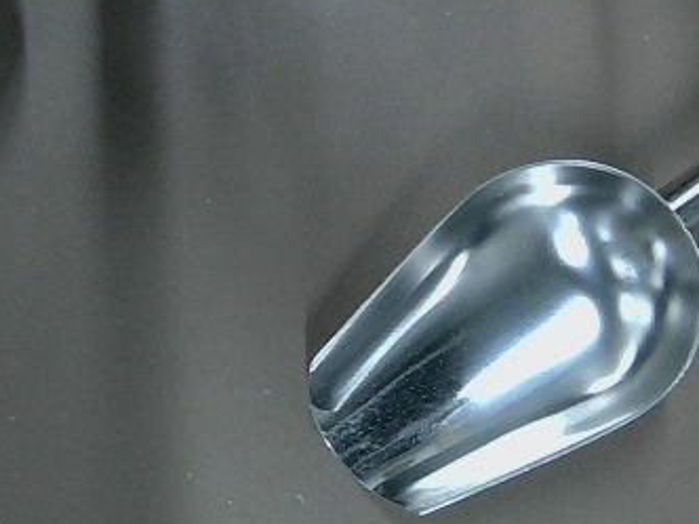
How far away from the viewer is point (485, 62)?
0.39m

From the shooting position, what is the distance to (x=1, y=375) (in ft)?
1.21

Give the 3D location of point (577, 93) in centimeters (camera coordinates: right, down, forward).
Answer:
(9.0, -6.6, 39.5)

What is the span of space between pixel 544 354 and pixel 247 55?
163 millimetres

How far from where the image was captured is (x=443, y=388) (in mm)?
362

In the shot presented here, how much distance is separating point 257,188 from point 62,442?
12.5 centimetres

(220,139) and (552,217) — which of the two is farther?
(220,139)

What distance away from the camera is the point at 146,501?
36.9cm

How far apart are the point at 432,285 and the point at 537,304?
39 mm

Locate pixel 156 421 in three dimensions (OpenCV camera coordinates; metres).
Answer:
(-0.075, 0.062, 0.372)

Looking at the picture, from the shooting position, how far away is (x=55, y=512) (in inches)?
14.41

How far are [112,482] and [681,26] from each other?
0.942 feet

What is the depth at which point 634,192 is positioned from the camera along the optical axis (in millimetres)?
351

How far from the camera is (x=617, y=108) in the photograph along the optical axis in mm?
395

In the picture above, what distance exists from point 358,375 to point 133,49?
0.16 m

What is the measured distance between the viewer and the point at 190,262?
379 millimetres

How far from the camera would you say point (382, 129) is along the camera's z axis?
0.39 metres

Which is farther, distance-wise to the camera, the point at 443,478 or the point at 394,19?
the point at 394,19

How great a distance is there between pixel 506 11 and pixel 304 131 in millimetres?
93

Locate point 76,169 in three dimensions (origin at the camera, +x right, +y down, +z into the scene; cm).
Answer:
(-10.7, -3.7, 37.9)
